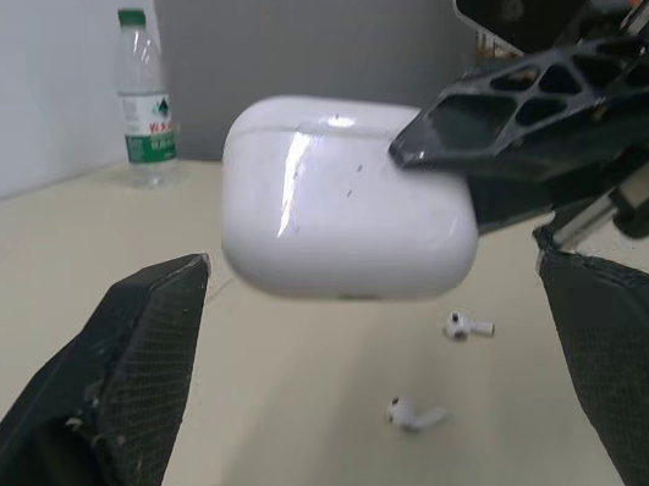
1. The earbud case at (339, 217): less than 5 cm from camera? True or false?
false
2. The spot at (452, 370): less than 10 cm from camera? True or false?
false
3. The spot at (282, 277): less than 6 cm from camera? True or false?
false
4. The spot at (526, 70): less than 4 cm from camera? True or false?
false
